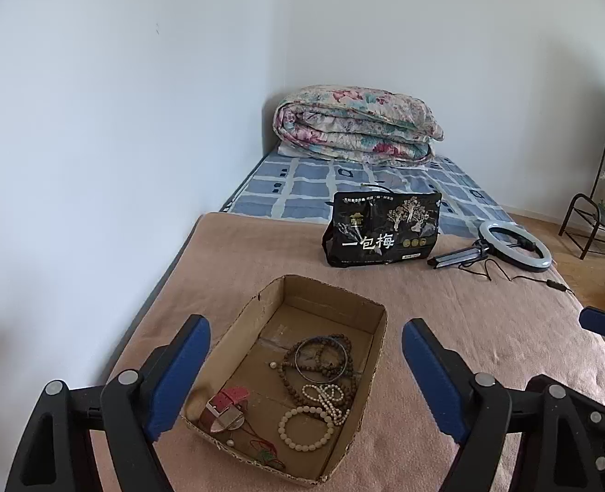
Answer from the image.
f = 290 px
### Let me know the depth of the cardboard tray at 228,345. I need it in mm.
That's 326 mm.

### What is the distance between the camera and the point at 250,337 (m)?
Somewhere near 0.371 m.

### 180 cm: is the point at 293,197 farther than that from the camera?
No

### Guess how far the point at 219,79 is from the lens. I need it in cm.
Close to 61.0 cm.

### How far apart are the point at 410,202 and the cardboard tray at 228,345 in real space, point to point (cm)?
roughly 41.0 cm

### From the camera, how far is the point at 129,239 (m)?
That's 0.387 m.

